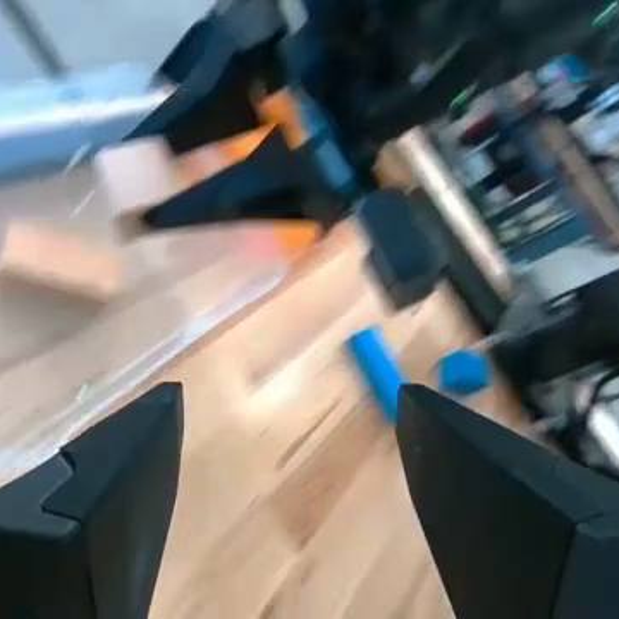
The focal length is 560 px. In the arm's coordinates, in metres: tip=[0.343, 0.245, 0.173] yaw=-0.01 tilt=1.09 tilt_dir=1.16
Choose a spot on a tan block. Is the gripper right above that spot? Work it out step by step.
Tan block: at (62, 260)
Going straight down, the gripper lands at: (8, 561)
Error right in the image ≈ -0.013 m, ignoring height (the point only appears right of the landing spot because of the viewpoint)
Error up in the image ≈ 0.141 m
Image right, in the arm's axes = (cos(yaw), sin(yaw)) = (cos(-0.01), sin(-0.01)) = (1.000, -0.010)
Image up, in the arm's axes = (-sin(yaw), cos(yaw)) = (0.010, 1.000)
Move = error right × image right + error up × image up = -0.013 × (1.000, -0.010) + 0.141 × (0.010, 1.000) = (-0.012, 0.141) m
New position = tip + move = (0.343, 0.245) + (-0.012, 0.141) = (0.331, 0.386) m
Distance to move = √((-0.012)² + 0.141²) = 0.142 m
Lined up (within 0.02 m)? 0.142 ≥ 0.02, so no
